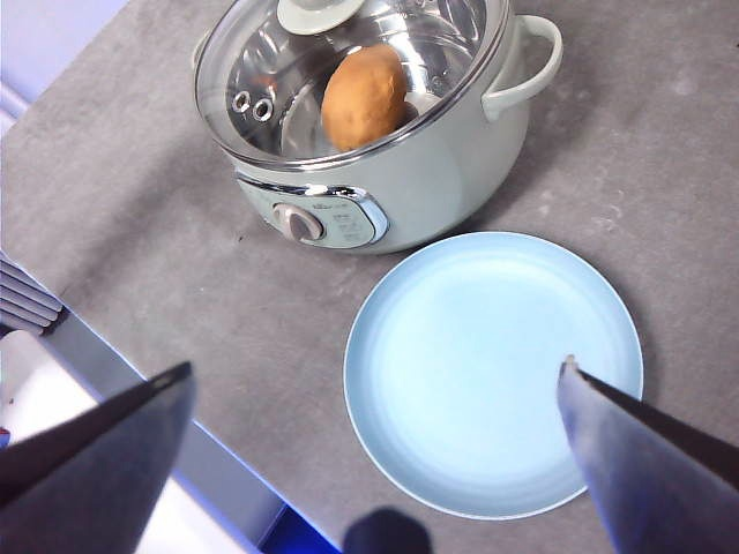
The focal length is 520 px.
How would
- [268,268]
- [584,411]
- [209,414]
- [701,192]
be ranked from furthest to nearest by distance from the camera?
[268,268] → [209,414] → [701,192] → [584,411]

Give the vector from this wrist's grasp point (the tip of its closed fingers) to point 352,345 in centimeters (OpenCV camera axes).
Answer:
(-2.0, 2.7, 26.1)

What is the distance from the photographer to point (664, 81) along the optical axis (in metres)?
0.432

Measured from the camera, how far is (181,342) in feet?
1.551

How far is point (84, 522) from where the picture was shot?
5.2 cm

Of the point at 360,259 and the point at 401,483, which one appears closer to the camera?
the point at 401,483

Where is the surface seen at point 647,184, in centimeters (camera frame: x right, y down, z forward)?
(20.4, -7.0, 39.9)

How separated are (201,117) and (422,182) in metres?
0.173

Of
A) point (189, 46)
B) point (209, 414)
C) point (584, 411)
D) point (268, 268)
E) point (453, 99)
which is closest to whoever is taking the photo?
point (584, 411)

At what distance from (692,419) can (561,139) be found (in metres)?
0.239

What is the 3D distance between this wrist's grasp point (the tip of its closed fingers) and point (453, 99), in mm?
233

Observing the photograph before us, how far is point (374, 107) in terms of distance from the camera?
395 millimetres

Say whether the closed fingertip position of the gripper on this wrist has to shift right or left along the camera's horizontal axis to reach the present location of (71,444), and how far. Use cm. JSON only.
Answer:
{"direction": "left", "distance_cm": 4.4}

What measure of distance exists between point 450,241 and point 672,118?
0.204 m

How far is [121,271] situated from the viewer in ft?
1.753

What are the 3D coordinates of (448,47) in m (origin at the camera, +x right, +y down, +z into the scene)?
(0.059, -0.194, 0.444)

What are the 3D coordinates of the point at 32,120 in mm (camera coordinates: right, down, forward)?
(-475, -213, 716)

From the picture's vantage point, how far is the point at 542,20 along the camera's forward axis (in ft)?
1.109

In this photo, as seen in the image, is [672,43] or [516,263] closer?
[516,263]

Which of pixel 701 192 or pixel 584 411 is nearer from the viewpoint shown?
pixel 584 411

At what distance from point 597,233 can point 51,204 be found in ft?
1.966

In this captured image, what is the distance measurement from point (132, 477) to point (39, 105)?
82.0 centimetres

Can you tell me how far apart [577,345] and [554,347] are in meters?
0.015

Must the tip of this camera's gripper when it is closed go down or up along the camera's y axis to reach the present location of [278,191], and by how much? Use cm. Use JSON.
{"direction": "up", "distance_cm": 8.4}

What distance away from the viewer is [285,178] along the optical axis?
1.136 ft

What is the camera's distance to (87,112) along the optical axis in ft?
2.239

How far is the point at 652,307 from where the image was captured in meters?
0.359
